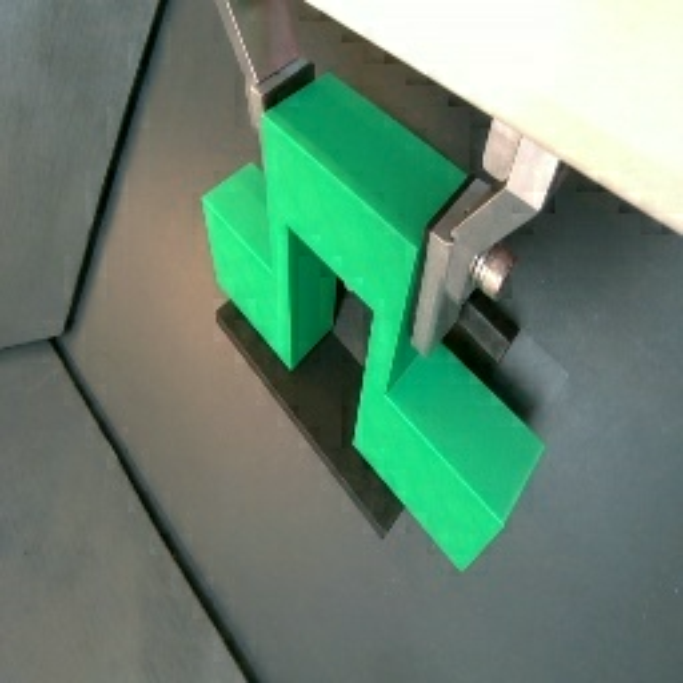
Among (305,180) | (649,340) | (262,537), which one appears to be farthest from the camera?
(262,537)

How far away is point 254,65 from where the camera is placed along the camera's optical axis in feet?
0.433

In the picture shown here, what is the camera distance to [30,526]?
29.6 cm

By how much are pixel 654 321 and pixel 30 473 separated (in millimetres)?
393

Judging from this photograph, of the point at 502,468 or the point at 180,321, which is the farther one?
the point at 180,321

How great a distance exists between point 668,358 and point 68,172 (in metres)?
0.360

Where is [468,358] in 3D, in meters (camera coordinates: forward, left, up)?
(0.193, -0.062, -0.006)

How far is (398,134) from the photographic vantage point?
0.132 m

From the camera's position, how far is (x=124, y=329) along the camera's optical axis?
0.315 m

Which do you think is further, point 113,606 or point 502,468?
point 113,606

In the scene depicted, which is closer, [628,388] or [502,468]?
[502,468]

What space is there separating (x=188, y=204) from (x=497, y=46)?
0.244m

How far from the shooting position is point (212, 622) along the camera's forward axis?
280 millimetres

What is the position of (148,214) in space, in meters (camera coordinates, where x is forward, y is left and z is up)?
(0.294, 0.132, 0.067)

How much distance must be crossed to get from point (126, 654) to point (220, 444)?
0.119 metres

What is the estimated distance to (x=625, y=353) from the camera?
16.8 centimetres

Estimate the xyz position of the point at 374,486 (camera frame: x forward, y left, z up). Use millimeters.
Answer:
(190, -19, -50)

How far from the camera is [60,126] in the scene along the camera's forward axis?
11.15 inches

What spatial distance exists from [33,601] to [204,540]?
11.6 centimetres

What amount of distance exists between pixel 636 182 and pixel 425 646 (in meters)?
0.208

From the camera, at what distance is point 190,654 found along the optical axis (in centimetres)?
27.2

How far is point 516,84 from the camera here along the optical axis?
0.067 meters

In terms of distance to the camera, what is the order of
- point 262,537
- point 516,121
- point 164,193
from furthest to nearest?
point 164,193 > point 262,537 > point 516,121
